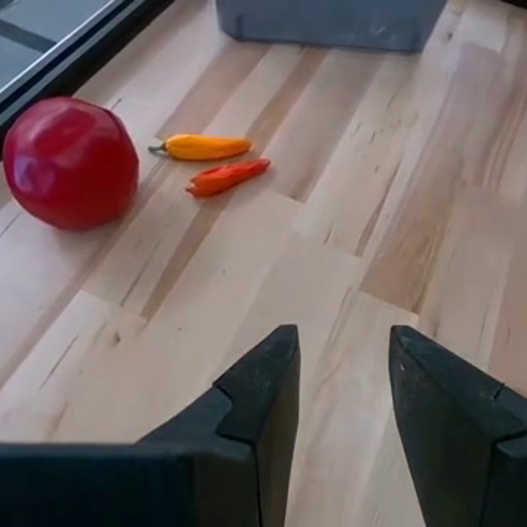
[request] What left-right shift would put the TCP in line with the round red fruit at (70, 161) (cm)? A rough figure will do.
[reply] left: 13 centimeters
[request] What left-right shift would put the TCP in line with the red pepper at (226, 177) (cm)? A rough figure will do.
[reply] left: 6 centimeters
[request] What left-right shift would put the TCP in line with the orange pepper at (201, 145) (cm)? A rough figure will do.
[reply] left: 8 centimeters
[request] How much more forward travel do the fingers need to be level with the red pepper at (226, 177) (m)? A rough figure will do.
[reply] approx. 0.20 meters
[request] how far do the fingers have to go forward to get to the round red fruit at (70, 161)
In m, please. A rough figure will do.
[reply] approx. 0.15 meters
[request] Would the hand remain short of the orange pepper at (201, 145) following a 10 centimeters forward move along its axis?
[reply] yes
